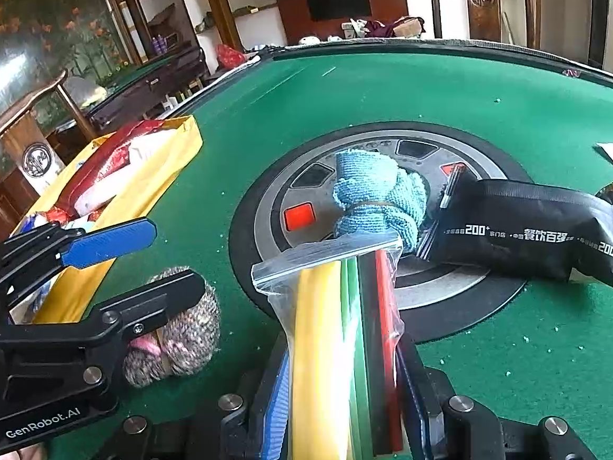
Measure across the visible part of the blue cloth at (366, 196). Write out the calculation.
Physical span ≈ 5.2 cm
Opposite edges: (333, 189), (425, 209)
Apparent span = sqrt((425 - 333)^2 + (209 - 189)^2) = 94 px
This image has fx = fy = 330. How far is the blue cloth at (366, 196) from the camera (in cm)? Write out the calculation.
Distance from the camera = focal length * physical span / apparent span = 330 * 5.2 / 94 = 18.3 cm
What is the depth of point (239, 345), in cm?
17.1
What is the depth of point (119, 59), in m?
2.188
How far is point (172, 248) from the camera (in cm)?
23.8
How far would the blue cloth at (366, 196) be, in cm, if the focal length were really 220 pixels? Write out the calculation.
Distance from the camera = focal length * physical span / apparent span = 220 * 5.2 / 94 = 12.2 cm
